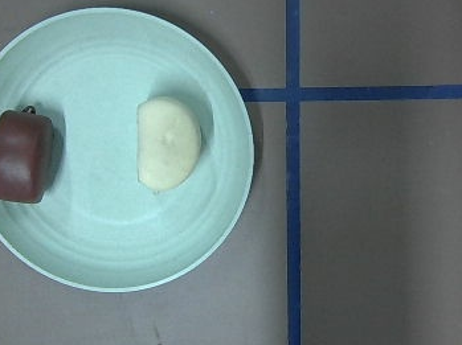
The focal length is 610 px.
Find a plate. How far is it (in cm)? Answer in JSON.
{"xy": [99, 233], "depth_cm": 45.8}
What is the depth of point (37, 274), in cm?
46.7
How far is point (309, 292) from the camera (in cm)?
47.2
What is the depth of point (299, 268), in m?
0.469
